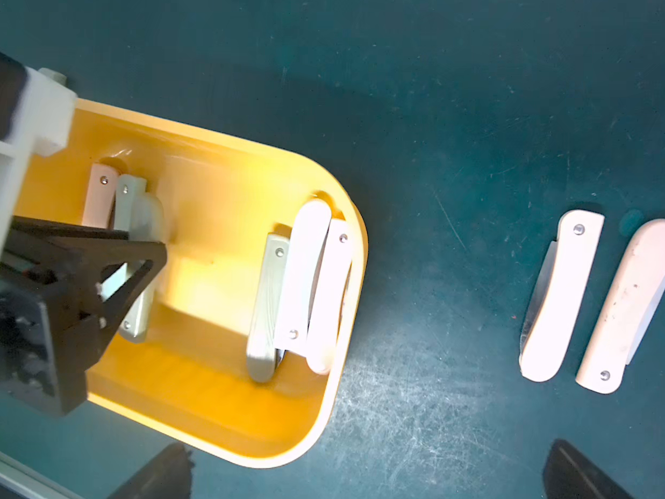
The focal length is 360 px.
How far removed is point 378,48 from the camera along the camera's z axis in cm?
23.5

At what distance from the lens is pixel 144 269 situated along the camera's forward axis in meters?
0.228

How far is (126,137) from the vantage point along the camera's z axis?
0.279m

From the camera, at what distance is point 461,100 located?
0.222m

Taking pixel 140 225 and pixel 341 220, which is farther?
pixel 140 225

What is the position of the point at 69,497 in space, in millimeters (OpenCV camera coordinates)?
(-237, 209, 334)

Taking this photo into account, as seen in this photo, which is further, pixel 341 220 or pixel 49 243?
pixel 341 220

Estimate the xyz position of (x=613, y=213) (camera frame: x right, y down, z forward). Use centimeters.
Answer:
(16.4, -1.9, 20.2)

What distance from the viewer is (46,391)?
17.7 cm

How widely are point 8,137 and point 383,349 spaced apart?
21.6 cm

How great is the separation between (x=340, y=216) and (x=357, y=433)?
144 mm

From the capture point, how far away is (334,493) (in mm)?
261

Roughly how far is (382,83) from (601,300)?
183 mm

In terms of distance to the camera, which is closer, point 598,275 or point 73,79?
point 598,275

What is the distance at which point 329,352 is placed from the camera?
24.4 cm

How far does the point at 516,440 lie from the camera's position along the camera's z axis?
223 millimetres

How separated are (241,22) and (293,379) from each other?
237 millimetres

